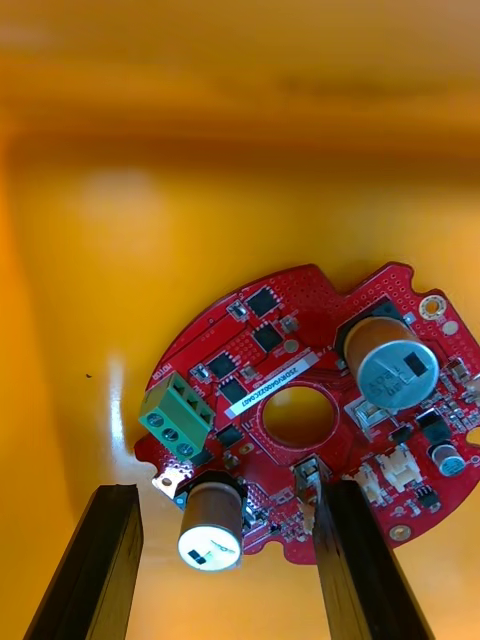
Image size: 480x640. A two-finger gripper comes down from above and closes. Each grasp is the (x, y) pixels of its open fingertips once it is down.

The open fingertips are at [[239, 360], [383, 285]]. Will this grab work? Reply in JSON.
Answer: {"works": false, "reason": "slips"}

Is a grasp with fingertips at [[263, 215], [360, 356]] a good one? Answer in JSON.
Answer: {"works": false, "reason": "finger_hits_object"}

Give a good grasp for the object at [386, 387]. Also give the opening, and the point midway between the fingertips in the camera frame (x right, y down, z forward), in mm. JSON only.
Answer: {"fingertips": [[311, 397], [447, 299]], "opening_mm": 39, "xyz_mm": [35, 10, 94]}

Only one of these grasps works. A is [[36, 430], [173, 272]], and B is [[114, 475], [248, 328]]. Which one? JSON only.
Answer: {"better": "B", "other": "misses"}

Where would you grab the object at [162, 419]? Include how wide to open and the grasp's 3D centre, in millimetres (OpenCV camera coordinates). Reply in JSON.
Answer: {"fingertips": [[137, 445], [223, 370]], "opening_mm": 32, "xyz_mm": [-13, 25, 99]}

